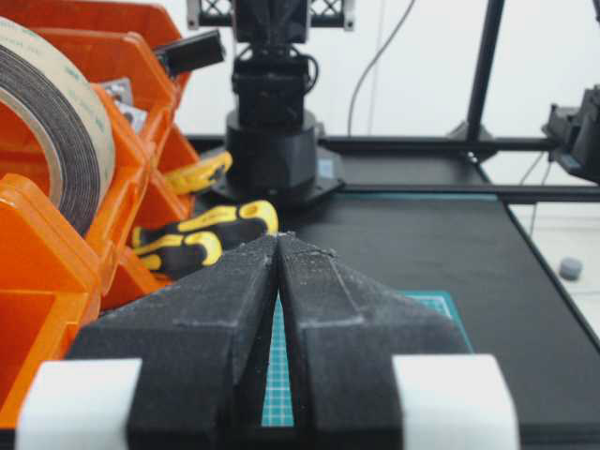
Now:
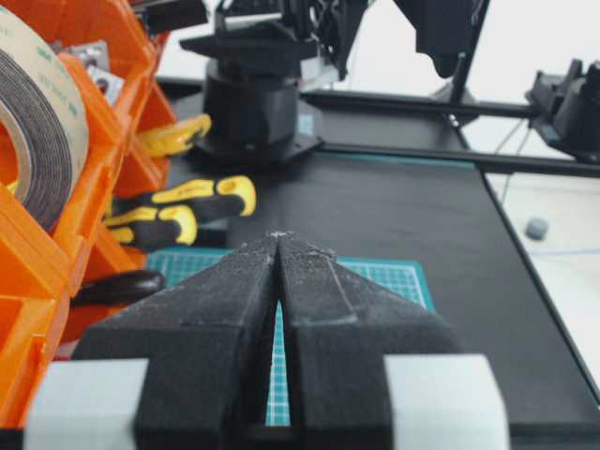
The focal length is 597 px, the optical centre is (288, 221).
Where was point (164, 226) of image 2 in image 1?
[190, 250]
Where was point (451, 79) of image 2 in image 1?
[466, 117]
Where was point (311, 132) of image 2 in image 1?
[332, 175]
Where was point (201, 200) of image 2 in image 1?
[224, 225]
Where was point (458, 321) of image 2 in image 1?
[493, 346]
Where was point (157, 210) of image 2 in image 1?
[183, 236]
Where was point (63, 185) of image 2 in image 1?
[92, 194]
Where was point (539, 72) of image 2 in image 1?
[553, 105]
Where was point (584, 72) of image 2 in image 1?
[598, 101]
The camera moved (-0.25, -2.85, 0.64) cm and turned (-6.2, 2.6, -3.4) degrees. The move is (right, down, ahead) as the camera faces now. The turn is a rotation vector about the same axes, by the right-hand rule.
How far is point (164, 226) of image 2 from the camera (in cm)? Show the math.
Same point in image 1: (190, 250)
Lens distortion: small
With the camera's turn undone = (190, 250) rotated by (6.2, -2.6, 3.4) degrees = (162, 179)
Disparity in y = 179 - 226 = -47 px
Pixels from centre = 179 - 221 = -42 px
Depth = (focal length * move down - pixels from centre * move ahead) / disparity = (597 * (-2.85) - (-42) * 0.64) / (-47) = (-1701.45 - (-26.88)) / (-47) = -1674.57 / (-47) = 35.6 cm
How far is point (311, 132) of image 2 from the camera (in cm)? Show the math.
Same point in image 1: (332, 175)
Lens distortion: small
With the camera's turn undone = (332, 175) rotated by (6.2, -2.6, 3.4) degrees = (310, 111)
Disparity in y = 111 - 132 = -21 px
Pixels from centre = 111 - 221 = -110 px
Depth = (focal length * move down - pixels from centre * move ahead) / disparity = (597 * (-2.85) - (-110) * 0.64) / (-21) = (-1701.45 - (-70.4)) / (-21) = -1631.05 / (-21) = 77.7 cm
